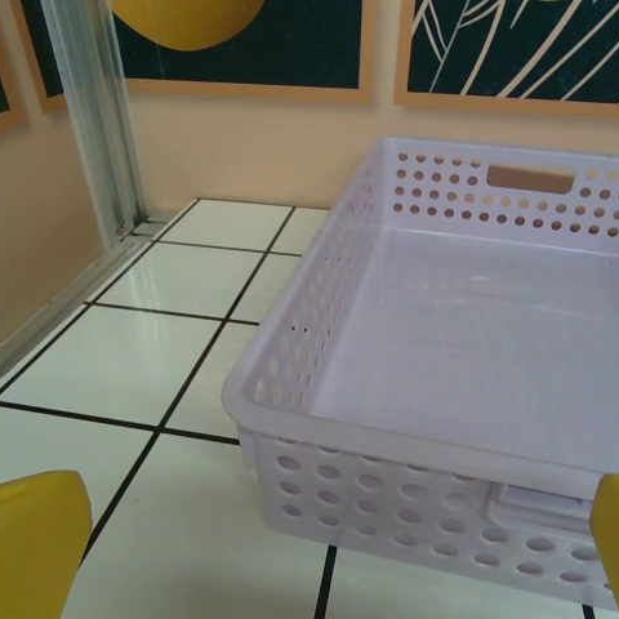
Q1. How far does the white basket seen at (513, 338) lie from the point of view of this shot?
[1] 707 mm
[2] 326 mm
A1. 2

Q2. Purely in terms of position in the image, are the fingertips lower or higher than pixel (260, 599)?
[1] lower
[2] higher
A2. 2

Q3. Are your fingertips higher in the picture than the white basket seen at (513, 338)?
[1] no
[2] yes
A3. 1

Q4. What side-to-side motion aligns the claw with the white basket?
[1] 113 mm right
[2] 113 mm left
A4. 1

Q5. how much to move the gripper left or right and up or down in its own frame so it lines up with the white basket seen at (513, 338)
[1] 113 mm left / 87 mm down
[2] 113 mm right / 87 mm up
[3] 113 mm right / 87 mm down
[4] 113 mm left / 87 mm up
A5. 3

